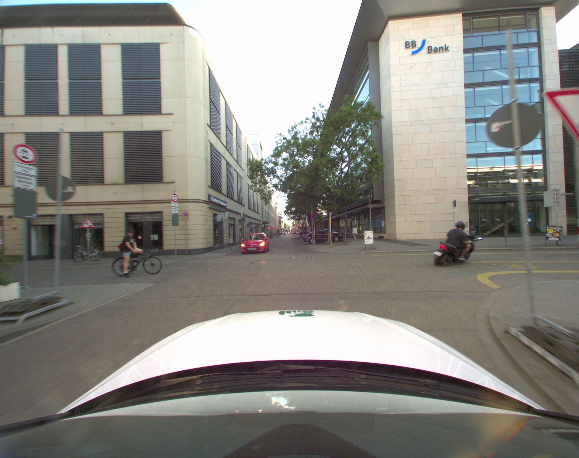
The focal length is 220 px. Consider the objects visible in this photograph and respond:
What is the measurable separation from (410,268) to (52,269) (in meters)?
16.7

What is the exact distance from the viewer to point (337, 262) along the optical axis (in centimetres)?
934

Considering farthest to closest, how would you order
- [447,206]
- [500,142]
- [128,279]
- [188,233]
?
1. [447,206]
2. [188,233]
3. [128,279]
4. [500,142]

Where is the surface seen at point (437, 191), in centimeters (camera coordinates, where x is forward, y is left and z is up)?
(2061, -1369, 335)

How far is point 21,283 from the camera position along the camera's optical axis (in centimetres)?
560

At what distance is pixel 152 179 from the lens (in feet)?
56.2

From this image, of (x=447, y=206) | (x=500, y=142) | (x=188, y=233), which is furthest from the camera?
(x=447, y=206)

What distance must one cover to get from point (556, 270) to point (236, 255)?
14260 mm

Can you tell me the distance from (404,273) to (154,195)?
59.3ft

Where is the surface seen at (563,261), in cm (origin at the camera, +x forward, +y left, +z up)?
(826, -1029, -126)

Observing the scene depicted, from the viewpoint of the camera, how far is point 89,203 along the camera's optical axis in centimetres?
1697

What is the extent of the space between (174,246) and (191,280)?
11.6m

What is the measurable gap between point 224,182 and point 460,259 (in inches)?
860

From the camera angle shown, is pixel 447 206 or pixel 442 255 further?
pixel 447 206

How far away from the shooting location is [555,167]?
19896 mm

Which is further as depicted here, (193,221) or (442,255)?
(193,221)

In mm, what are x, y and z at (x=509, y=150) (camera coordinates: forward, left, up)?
(3147, -3142, 1108)

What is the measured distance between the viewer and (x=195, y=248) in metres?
17.1

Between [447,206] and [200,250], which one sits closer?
[200,250]

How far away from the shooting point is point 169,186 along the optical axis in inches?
669

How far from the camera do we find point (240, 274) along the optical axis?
7.53 m

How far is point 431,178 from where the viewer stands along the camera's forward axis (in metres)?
20.7

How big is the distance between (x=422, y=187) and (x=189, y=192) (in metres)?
20.8
